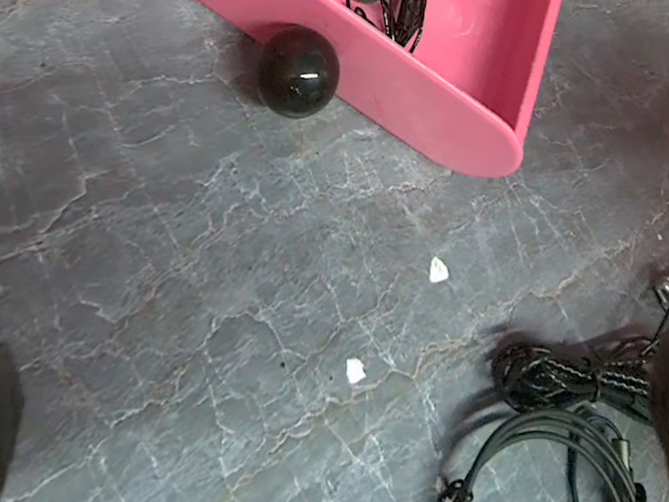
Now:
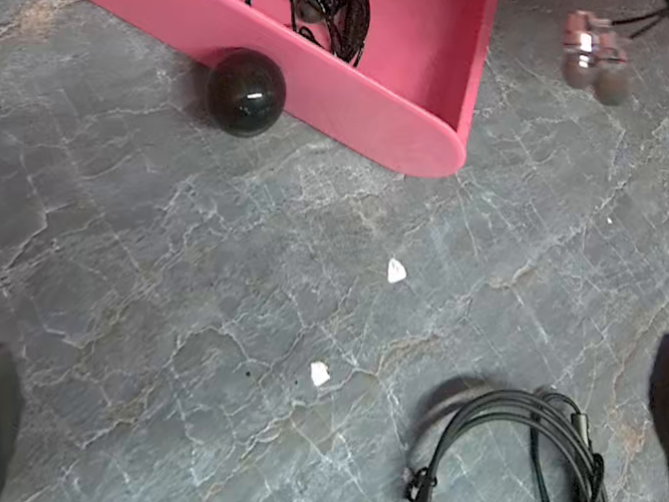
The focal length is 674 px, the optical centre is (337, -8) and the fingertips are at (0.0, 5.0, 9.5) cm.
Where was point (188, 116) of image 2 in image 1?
[234, 90]
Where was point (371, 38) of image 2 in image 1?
[427, 25]
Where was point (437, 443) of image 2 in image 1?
[475, 456]
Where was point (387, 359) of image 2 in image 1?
[424, 362]
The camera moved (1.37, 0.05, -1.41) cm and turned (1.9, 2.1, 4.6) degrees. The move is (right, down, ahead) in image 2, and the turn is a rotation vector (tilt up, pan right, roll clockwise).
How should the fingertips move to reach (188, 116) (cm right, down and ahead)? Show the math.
Same point in image 1: (234, 90)
Lens distortion: small
With the camera's turn undone = (234, 90) rotated by (-1.9, -2.1, -4.6) degrees = (217, 123)
Parallax in x = 217 - 188 = 29 px
Pixels from centre = 217 - 337 = -120 px
Depth = (focal length · move right - pixels from centre · move ahead) / parallax = (674 · 1.37 - (-120) · (-1.41)) / 29 = (923.38 - 169.2) / 29 = 754.18 / 29 = 26.0 cm
Right of the camera ≈ -5.7 cm
Down from the camera ≈ 4.5 cm
Offset = (right, down, depth) - fingertips = (-5.7, 4.5, 26.0) - (0.0, 5.0, 9.5) = (-5.7, -0.5, 16.5) cm
Is that point where the fingertips would close? no
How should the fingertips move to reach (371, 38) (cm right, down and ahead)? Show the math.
Same point in image 1: (427, 25)
Lens distortion: small
With the camera's turn undone = (427, 25) rotated by (-1.9, -2.1, -4.6) degrees = (405, 41)
Parallax in x = 405 - 371 = 34 px
Pixels from centre = 405 - 337 = 68 px
Depth = (focal length · move right - pixels from centre · move ahead) / parallax = (674 · 1.37 - 68 · (-1.41)) / 34 = (923.38 - (-95.88)) / 34 = 1019.26 / 34 = 30.0 cm
Right of the camera = (x - centre x) · depth / focal length = (371 - 337) · 30.0 / 674 = 1.5 cm
Down from the camera = (y - centre y) · depth / focal length = (38 - (-8)) · 30.0 / 674 = 2.0 cm
Offset = (right, down, depth) - fingertips = (1.5, 2.0, 30.0) - (0.0, 5.0, 9.5) = (1.5, -3.0, 20.5) cm
Is that point where the fingertips would close? no
